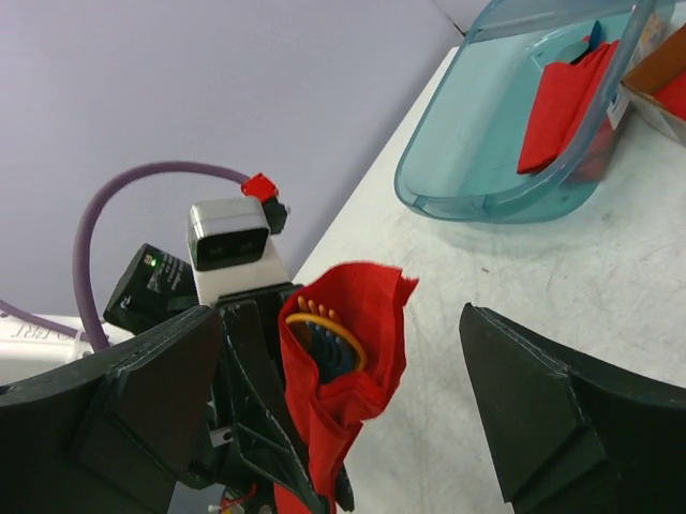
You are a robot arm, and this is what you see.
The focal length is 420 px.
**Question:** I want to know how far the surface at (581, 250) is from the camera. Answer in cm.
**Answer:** around 39.0 centimetres

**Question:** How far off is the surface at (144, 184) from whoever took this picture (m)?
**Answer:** around 0.698 metres

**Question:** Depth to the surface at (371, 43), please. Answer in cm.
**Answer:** around 76.3 centimetres

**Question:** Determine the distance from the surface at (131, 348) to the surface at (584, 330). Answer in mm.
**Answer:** around 361 millimetres

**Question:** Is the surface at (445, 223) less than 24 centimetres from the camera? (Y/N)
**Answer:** N

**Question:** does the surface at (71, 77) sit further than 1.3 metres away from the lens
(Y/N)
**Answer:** N

